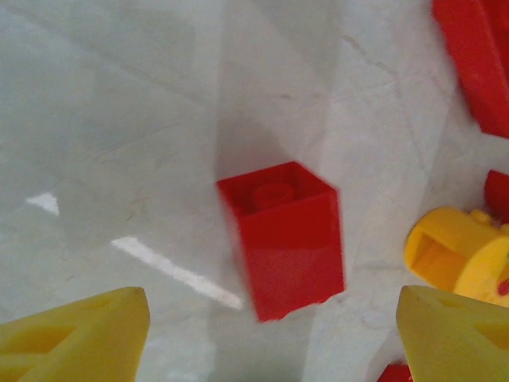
> If I push the larger red brick near (499, 51) from its right side, will it move away from the centre or toward the centre of the photo?
toward the centre
> Suppose the picture is rotated 180 degrees. Which side of the gripper would the larger red brick near (499, 51) then be on, right or left?
left
